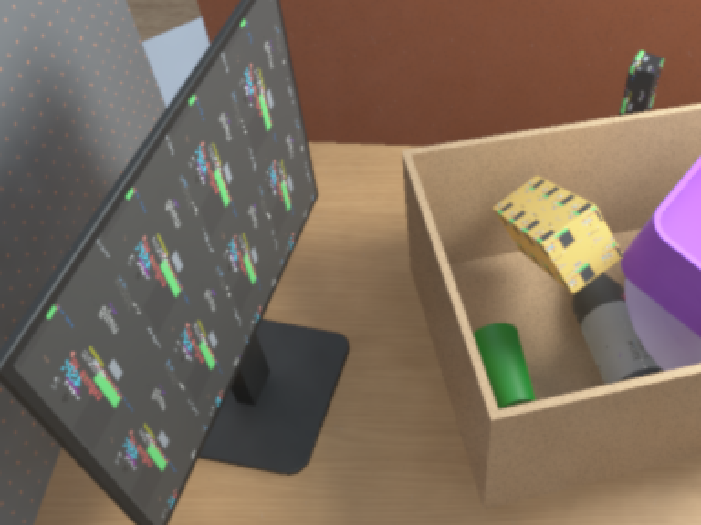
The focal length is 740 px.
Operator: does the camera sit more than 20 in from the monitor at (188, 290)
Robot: yes
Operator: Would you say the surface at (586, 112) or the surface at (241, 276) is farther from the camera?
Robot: The surface at (586, 112) is further away.
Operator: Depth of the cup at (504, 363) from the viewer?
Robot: That's 35.5 in.
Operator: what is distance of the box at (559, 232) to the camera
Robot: 31.4 in or so.
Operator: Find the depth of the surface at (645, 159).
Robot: I'd estimate 40.0 in.
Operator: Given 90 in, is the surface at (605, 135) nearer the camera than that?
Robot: yes
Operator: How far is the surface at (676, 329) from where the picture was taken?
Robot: Estimated at 34.8 in.
